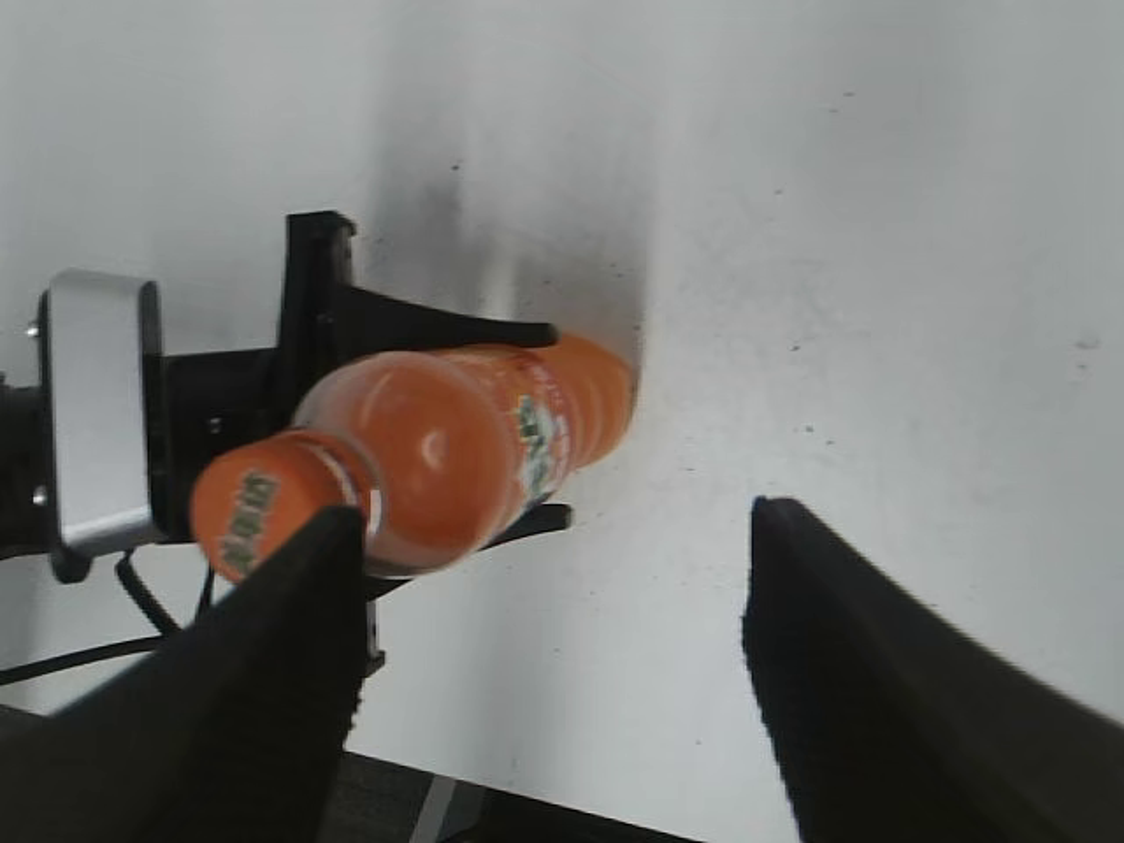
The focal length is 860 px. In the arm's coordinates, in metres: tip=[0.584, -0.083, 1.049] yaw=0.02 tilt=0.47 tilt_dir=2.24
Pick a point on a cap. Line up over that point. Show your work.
Cap: pixel (266, 510)
Spot straight below the gripper: (726, 412)
Offset right in the picture ~ -0.065 m
Offset up in the picture ~ 0.000 m
Picture right, in the arm's axes = (cos(yaw), sin(yaw)) = (cos(0.02), sin(0.02)) = (1.000, 0.020)
Picture up, in the arm's axes = (-sin(yaw), cos(yaw)) = (-0.020, 1.000)
Move = offset right * picture right + offset up * picture up = -0.065 * (1.000, 0.020) + 0.000 * (-0.020, 1.000) = (-0.065, -0.001) m
Goal = tip + move = (0.584, -0.083) + (-0.065, -0.001) = (0.519, -0.084) m
Distance to move = sqrt((-0.065)**2 + (-0.001)**2) = 0.065 m
Lined up before the move (within 0.02 m)? 0.065 >= 0.02, so no
